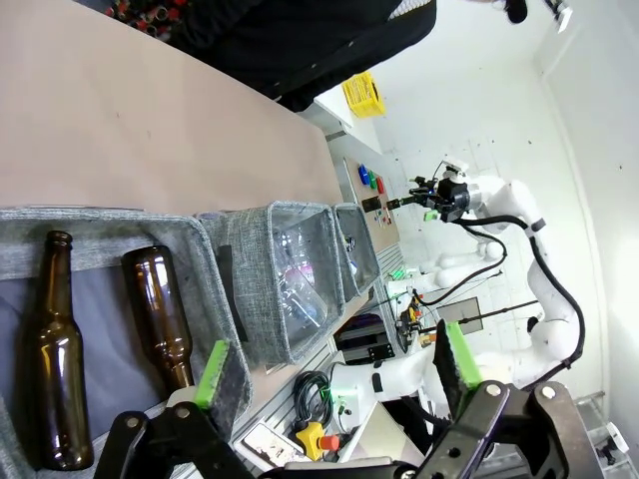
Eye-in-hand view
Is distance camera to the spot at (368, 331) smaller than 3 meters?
Yes
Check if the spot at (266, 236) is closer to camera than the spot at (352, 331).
Yes
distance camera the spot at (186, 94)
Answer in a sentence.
The spot at (186, 94) appears at a camera distance of 0.533 meters.
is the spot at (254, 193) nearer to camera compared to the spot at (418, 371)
Yes
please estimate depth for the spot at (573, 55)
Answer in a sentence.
In this image, the depth of the spot at (573, 55) is roughly 2.054 meters.
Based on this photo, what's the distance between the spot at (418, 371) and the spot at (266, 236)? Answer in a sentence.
The 3D distance between the spot at (418, 371) and the spot at (266, 236) comes to 0.712 meters.
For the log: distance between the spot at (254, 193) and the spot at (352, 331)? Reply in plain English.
Straight-line distance, the spot at (254, 193) to the spot at (352, 331): 1.768 meters.
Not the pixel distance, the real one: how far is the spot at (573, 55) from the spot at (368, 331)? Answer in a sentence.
The vector from the spot at (573, 55) to the spot at (368, 331) has a length of 2.646 meters.
